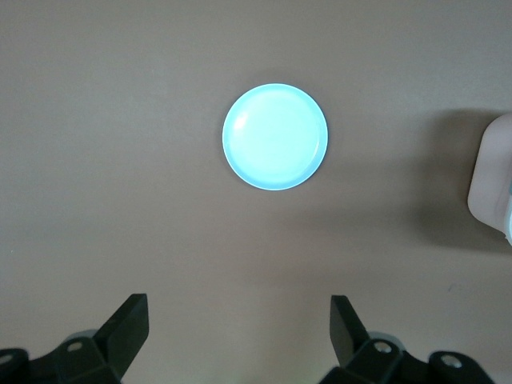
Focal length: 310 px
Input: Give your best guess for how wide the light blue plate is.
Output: 187 mm
